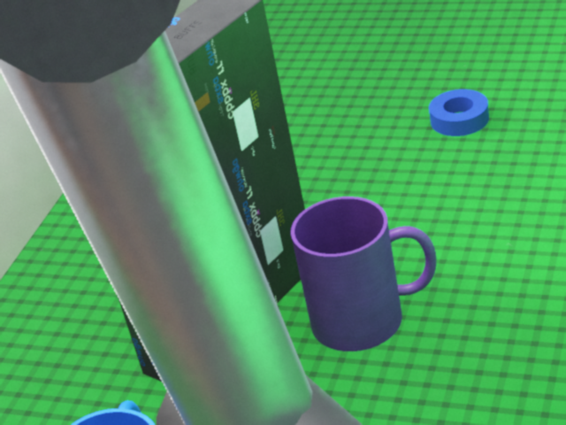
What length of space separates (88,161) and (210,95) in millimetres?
414

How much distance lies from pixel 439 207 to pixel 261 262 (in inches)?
8.32

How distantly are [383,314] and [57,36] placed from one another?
0.597 m

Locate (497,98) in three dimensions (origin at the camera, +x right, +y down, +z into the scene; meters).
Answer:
(0.234, -0.124, 1.371)

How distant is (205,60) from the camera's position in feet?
3.251

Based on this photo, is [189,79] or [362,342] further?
[362,342]

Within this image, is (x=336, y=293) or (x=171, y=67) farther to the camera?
(x=336, y=293)

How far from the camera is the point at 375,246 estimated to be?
103.5cm

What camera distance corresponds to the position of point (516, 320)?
3.559 feet

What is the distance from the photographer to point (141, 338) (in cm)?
70.5

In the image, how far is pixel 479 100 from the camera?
133.9 cm

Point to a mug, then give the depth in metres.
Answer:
[356,278], 1.041 metres

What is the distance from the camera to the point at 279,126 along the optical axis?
109.2 centimetres

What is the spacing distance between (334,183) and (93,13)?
77.4 cm

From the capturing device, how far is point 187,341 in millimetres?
679

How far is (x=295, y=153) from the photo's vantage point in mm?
1353

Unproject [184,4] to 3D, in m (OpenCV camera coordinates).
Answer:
(-0.170, -0.357, 2.166)

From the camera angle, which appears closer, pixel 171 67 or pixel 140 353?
pixel 171 67
